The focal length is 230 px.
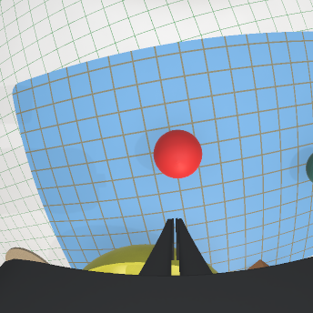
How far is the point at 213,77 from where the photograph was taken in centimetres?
19.8

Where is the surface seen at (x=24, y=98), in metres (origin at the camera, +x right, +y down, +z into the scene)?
(-0.143, -0.059, 0.213)

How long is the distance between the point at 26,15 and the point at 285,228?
393 millimetres

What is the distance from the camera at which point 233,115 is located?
207mm

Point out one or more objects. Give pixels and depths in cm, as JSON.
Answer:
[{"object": "ball", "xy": [178, 154], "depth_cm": 17.7}]

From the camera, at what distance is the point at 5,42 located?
0.643ft

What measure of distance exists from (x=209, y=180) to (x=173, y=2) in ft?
0.594

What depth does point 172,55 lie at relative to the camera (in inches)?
7.63

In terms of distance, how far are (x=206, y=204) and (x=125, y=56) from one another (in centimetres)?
17.0

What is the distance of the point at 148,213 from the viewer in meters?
0.242

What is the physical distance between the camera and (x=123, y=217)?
0.246m

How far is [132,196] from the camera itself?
0.238 metres

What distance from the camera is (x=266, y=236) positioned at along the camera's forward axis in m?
0.247

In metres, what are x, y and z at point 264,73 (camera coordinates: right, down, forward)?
(0.105, -0.078, 0.193)
